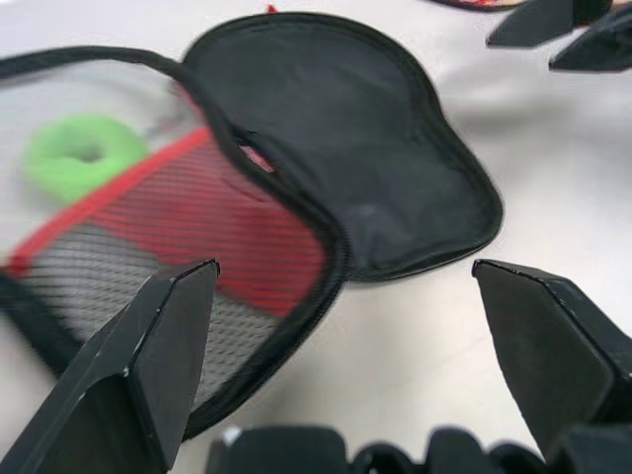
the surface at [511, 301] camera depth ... 9 cm
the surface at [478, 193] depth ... 22 cm
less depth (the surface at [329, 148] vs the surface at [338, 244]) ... the surface at [338, 244]
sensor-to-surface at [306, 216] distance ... 19 cm
